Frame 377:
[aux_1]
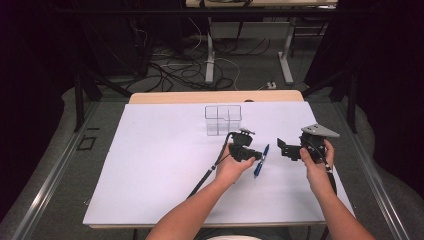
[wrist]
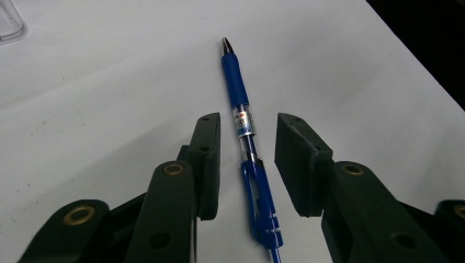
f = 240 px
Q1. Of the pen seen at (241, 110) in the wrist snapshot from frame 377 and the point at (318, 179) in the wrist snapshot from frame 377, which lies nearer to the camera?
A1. the point at (318, 179) in the wrist snapshot from frame 377

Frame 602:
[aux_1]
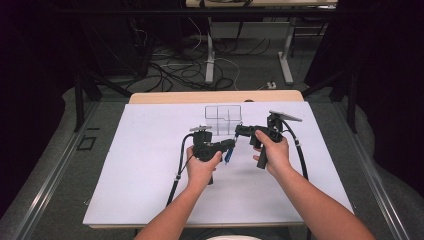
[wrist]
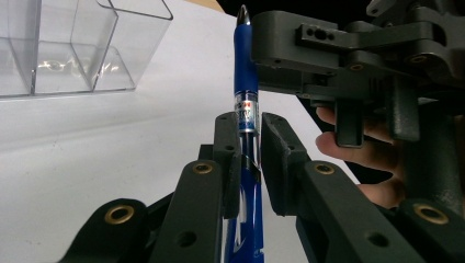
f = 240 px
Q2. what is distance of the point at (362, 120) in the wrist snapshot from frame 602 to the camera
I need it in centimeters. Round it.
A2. 15 centimetres

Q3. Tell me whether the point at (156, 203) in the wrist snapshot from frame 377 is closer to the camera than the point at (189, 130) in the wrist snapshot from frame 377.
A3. yes

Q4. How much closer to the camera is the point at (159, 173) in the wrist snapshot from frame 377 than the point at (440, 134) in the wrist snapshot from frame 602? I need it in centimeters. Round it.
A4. 6 centimetres

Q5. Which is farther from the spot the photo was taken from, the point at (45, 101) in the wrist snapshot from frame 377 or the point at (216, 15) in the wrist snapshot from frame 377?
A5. the point at (216, 15) in the wrist snapshot from frame 377

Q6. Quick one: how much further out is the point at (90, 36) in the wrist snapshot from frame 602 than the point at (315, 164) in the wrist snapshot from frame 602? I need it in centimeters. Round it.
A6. 8 centimetres

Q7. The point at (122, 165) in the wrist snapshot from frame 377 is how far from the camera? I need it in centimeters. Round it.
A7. 13 centimetres

